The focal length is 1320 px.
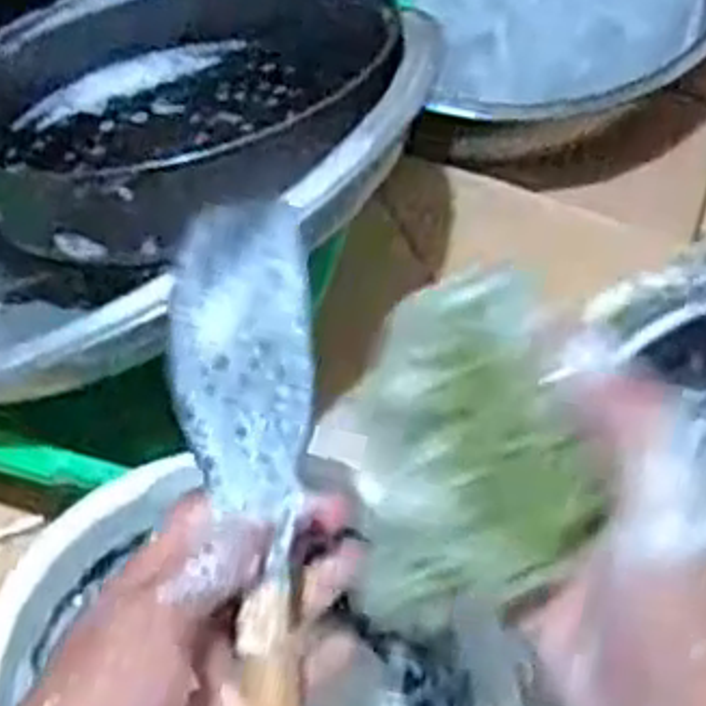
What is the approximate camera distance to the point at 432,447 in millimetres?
384

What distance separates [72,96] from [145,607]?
0.553 m

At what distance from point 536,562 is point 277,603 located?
8.4 cm

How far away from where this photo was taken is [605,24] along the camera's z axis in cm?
108.0

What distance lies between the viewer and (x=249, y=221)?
17.34 inches

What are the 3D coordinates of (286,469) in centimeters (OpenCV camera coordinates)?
(-2.1, 3.7, 41.9)

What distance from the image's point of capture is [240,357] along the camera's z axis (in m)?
0.430

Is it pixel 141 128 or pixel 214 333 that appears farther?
pixel 141 128

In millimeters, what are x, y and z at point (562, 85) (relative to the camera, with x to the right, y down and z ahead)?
(164, -210, 1054)

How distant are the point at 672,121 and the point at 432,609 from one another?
29.91 inches

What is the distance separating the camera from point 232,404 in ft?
1.407

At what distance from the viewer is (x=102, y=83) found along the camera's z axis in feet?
2.844

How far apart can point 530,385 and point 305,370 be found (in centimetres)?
8.5

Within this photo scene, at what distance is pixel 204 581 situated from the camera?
387 mm

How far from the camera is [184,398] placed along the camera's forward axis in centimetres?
43.4

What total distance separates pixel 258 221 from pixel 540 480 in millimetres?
133

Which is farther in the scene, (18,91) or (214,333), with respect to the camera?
(18,91)

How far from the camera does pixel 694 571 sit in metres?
0.349

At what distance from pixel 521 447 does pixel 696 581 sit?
0.193 feet

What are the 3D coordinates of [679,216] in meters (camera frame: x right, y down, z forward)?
(0.248, -0.103, 1.026)
